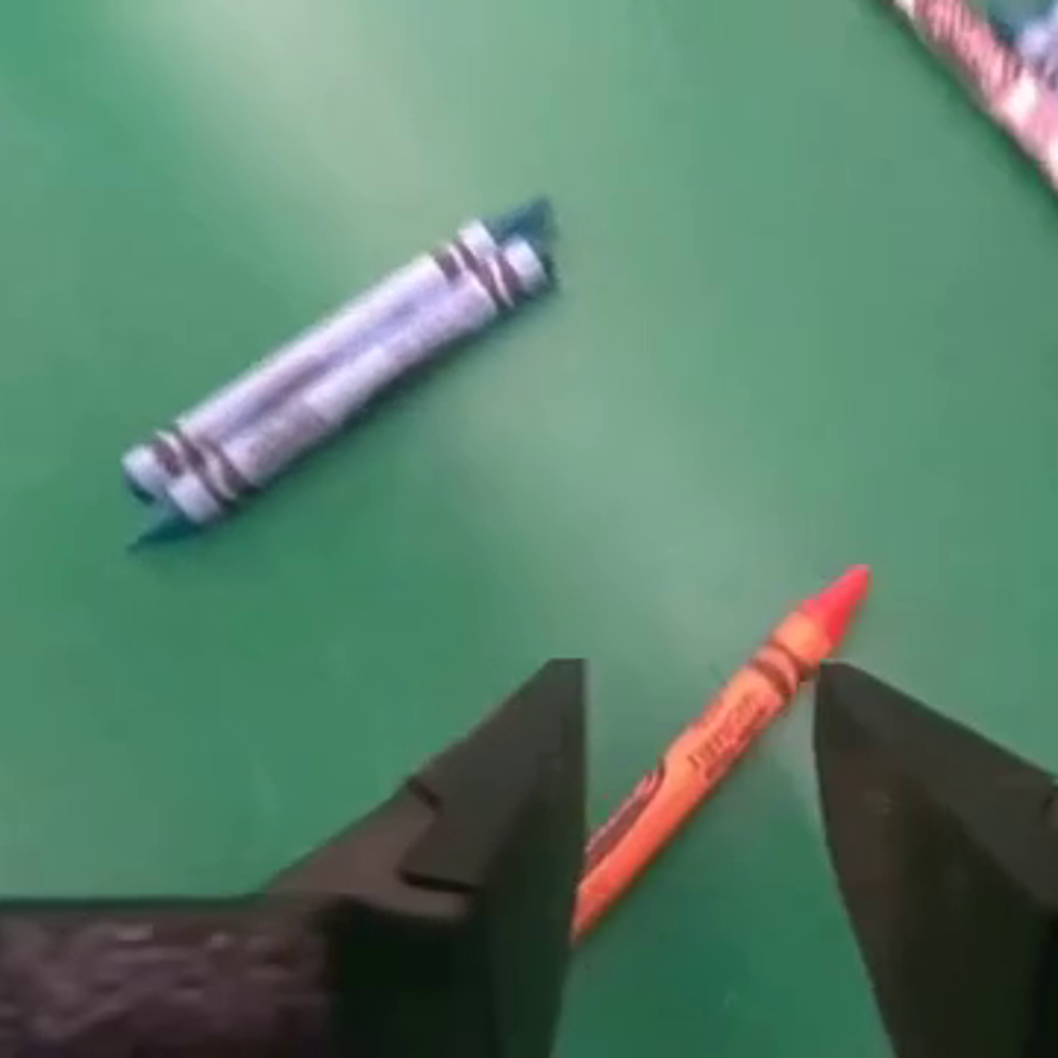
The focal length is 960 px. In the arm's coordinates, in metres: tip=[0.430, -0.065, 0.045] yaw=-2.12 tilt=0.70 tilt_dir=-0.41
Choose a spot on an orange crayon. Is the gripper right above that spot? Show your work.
Orange crayon: pixel (715, 747)
Spot straight below the gripper: (714, 751)
Offset right in the image ~ 0.000 m
Offset up in the image ~ 0.000 m
Image right, in the arm's axes = (cos(yaw), sin(yaw)) = (cos(-2.12), sin(-2.12)) = (-0.522, -0.853)
Image up, in the arm's axes = (-sin(yaw), cos(yaw)) = (0.853, -0.522)
Move = offset right * image right + offset up * image up = 0.000 * (-0.522, -0.853) + 0.000 * (0.853, -0.522) = (0.000, 0.000) m
Target = tip + move = (0.430, -0.065) + (0.000, 0.000) = (0.430, -0.065) m
Length of the move = sqrt(0.000**2 + 0.000**2) = 0.000 m
Lined up (within 0.02 m)? 0.000 < 0.02, so yes
